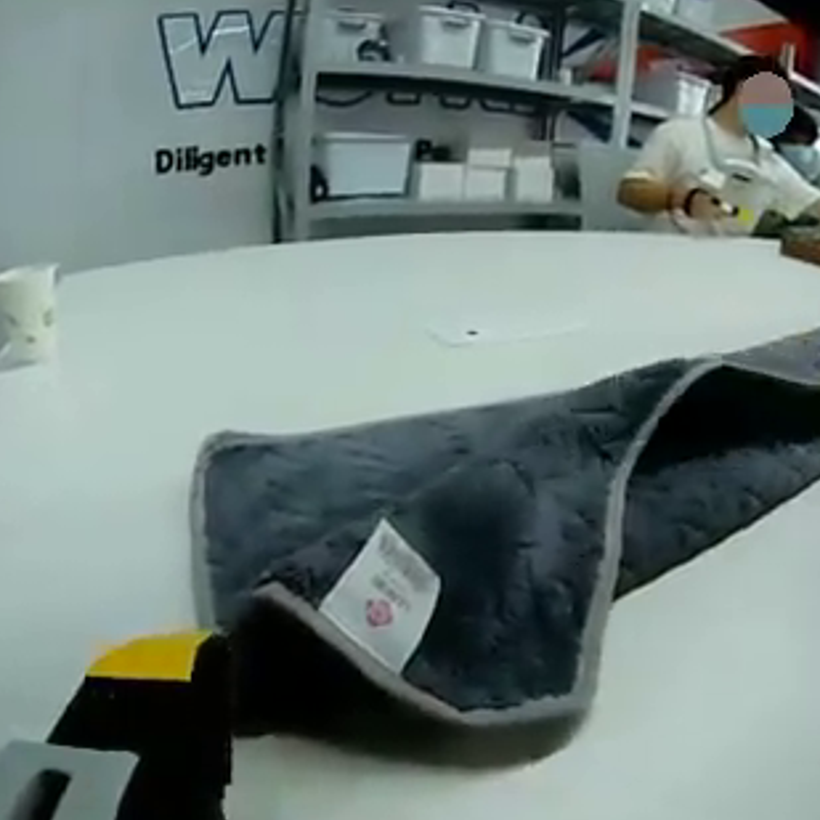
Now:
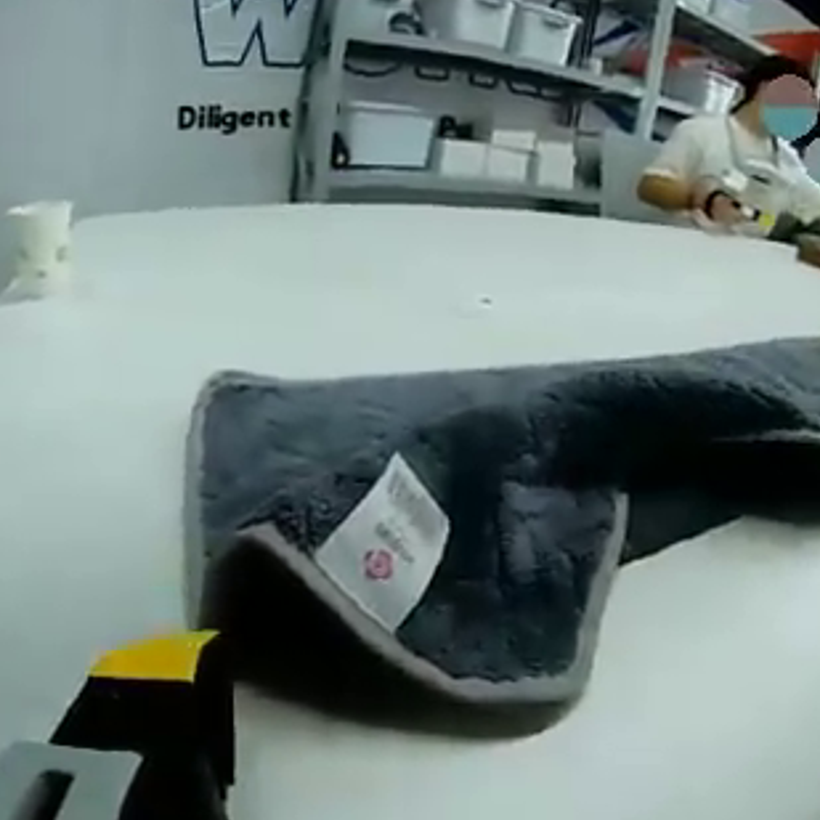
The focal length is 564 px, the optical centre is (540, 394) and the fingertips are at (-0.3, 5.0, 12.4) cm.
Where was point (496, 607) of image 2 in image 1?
[497, 639]
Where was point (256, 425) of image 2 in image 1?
[255, 487]
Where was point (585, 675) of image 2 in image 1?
[589, 694]
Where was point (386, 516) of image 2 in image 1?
[380, 569]
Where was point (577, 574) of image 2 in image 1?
[574, 600]
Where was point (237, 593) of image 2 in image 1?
[250, 649]
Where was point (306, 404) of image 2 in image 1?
[302, 460]
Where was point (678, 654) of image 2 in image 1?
[680, 671]
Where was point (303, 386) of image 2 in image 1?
[297, 440]
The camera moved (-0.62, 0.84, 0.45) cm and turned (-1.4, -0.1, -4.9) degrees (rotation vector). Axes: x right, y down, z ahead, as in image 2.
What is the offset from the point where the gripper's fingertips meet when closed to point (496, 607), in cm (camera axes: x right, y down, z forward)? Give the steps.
Same point in image 1: (497, 639)
Lens distortion: too large to triangulate
Depth: about 17.2 cm
Right of the camera: about -1.4 cm
Down from the camera: about 6.8 cm
From the fingertips = (right, down, depth) - fingertips = (-1.4, 6.8, 17.2) - (-0.3, 5.0, 12.4) = (-1.1, 1.8, 4.8) cm
Would the fingertips close on that exact spot? no
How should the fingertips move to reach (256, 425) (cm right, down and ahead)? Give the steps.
Same point in image 1: (255, 487)
Lens distortion: too large to triangulate
Depth: about 24.5 cm
Right of the camera: about -13.6 cm
Down from the camera: about 1.5 cm
From the fingertips = (right, down, depth) - fingertips = (-13.6, 1.5, 24.5) - (-0.3, 5.0, 12.4) = (-13.3, -3.5, 12.1) cm
Would the fingertips close on that exact spot? no
